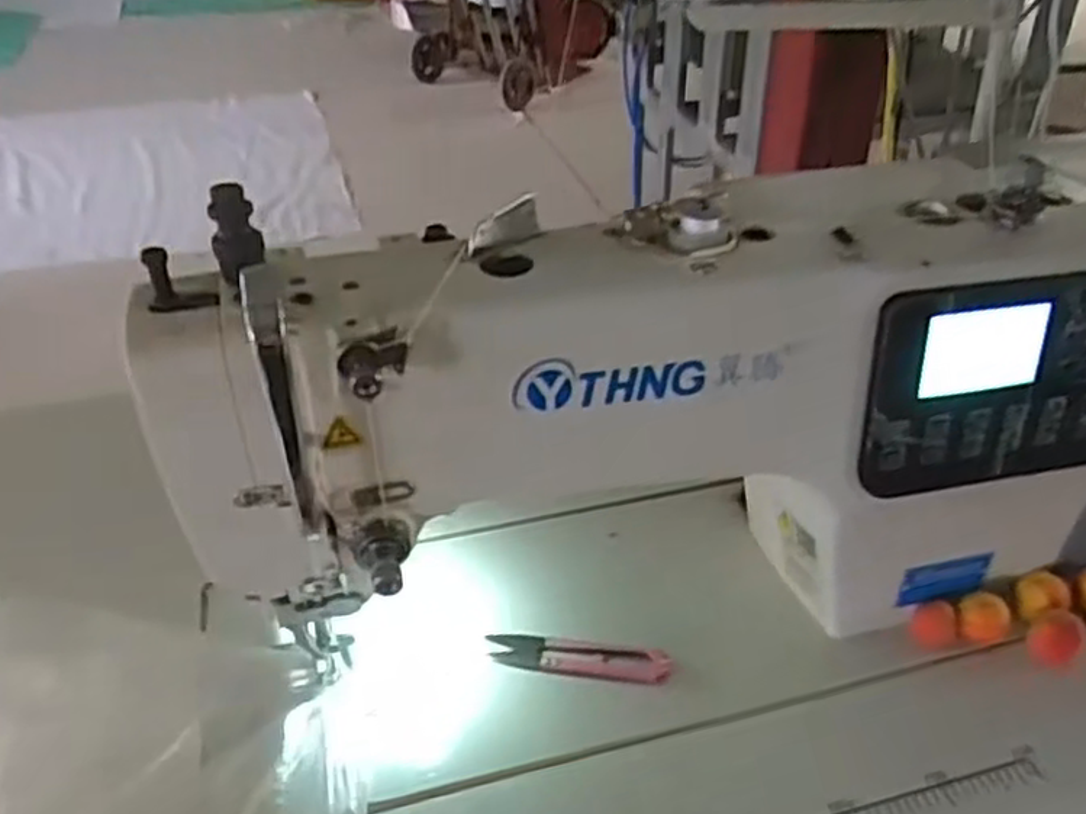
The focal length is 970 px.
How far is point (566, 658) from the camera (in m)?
0.522
